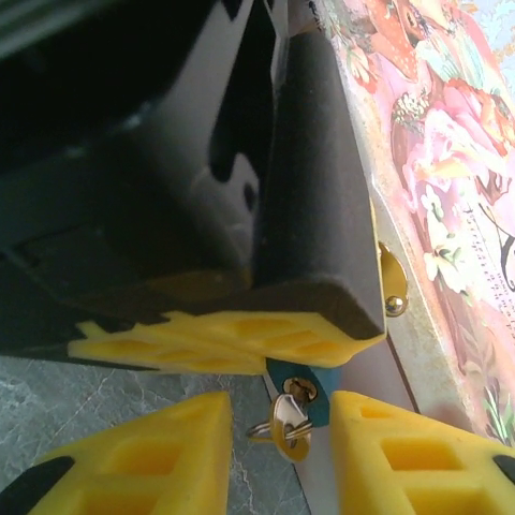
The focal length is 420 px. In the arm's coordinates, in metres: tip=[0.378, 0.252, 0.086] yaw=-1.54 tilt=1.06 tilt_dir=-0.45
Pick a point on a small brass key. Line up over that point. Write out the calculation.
Small brass key: at (288, 428)
Where the gripper would land: (282, 411)
Gap right in the image ≈ 0.001 m
Gap up in the image ≈ -0.003 m
Image right, in the arm's axes = (cos(yaw), sin(yaw)) = (cos(-1.54), sin(-1.54)) = (0.031, -1.000)
Image up, in the arm's axes = (-sin(yaw), cos(yaw)) = (1.000, 0.031)
Move = gap right × image right + gap up × image up = 0.001 × (0.031, -1.000) + (-0.003) × (1.000, 0.031) = (-0.003, -0.001) m
New position = tip + move = (0.378, 0.252) + (-0.003, -0.001) = (0.375, 0.251) m
Length of the move = √((-0.003)² + (-0.001)²) = 0.003 m
Lined up before the move (within 0.02 m)? 0.003 < 0.02, so yes
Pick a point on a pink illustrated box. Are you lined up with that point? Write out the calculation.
Pink illustrated box: at (470, 205)
Where the gripper would land: (282, 411)
Gap right in the image ≈ 0.076 m
Gap up in the image ≈ 0.076 m
Image right, in the arm's axes = (cos(yaw), sin(yaw)) = (cos(-1.54), sin(-1.54)) = (0.031, -1.000)
Image up, in the arm's axes = (-sin(yaw), cos(yaw)) = (1.000, 0.031)
Move = gap right × image right + gap up × image up = 0.076 × (0.031, -1.000) + 0.076 × (1.000, 0.031) = (0.078, -0.074) m
New position = tip + move = (0.378, 0.252) + (0.078, -0.074) = (0.456, 0.178) m
Length of the move = √(0.078² + (-0.074)²) = 0.108 m
Lined up (within 0.02 m)? 0.108 ≥ 0.02, so no
